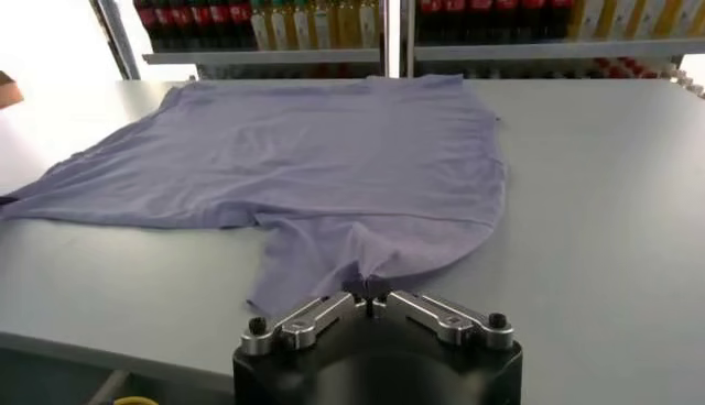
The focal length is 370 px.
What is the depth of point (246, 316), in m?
0.270
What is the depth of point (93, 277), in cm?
31.6
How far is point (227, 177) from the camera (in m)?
0.425
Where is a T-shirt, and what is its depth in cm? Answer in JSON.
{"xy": [321, 154], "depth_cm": 45.8}
